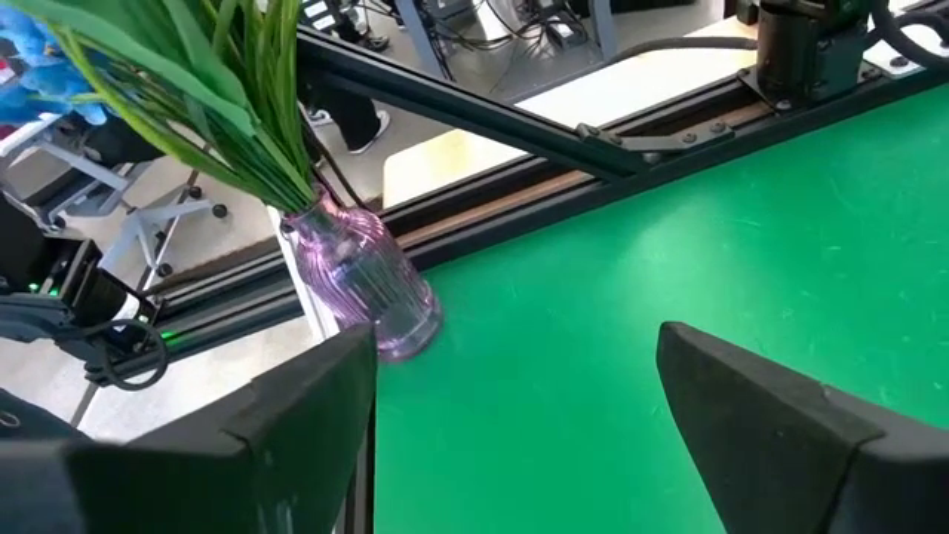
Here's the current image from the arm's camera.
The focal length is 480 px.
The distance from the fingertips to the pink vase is 0.205 m.
